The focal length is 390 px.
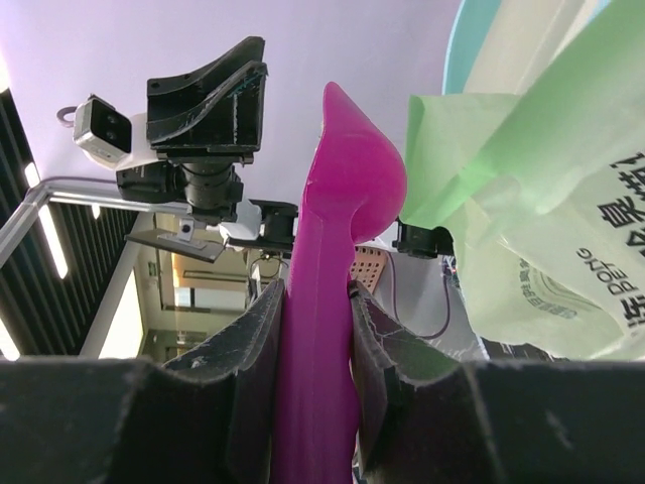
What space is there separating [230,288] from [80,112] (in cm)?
533.2

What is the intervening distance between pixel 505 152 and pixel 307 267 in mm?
176

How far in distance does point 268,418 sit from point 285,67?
2.675 ft

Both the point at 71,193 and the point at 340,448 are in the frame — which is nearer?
the point at 340,448

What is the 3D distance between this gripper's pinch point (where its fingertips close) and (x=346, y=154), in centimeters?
5.9

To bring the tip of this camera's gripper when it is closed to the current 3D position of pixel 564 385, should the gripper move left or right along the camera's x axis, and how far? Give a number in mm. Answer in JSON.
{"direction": "right", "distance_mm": 22}

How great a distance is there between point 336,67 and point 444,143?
0.589 m

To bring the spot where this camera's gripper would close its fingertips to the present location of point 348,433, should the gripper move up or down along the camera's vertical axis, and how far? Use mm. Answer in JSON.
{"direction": "down", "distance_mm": 32}

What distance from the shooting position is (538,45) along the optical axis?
22.99 inches

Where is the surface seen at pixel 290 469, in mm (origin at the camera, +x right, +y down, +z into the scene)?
(-8, 55, 94)

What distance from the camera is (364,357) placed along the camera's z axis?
3.45 inches

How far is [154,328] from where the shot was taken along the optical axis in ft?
16.923

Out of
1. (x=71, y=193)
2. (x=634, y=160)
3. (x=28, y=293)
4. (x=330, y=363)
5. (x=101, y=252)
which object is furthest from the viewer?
(x=101, y=252)

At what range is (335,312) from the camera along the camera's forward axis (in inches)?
4.84

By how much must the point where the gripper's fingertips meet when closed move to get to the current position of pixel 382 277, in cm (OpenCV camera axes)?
(18.0, 8.5, 102.1)

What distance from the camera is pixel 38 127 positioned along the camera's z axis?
0.854 m

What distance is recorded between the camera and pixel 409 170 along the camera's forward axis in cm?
29.4

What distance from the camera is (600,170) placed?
0.257 m

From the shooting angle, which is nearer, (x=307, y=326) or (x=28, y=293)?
(x=307, y=326)

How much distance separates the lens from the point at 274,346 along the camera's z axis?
0.329 ft

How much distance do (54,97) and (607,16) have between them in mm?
950

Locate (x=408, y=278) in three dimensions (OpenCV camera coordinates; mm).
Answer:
(217, 89, 988)

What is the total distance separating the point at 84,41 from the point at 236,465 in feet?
2.979

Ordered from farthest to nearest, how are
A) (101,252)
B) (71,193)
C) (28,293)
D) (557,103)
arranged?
(101,252), (28,293), (71,193), (557,103)

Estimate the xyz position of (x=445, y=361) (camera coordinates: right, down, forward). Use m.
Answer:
(0.024, 0.023, 0.077)

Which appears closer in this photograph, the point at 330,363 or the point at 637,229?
the point at 330,363

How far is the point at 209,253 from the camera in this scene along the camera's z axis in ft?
3.284
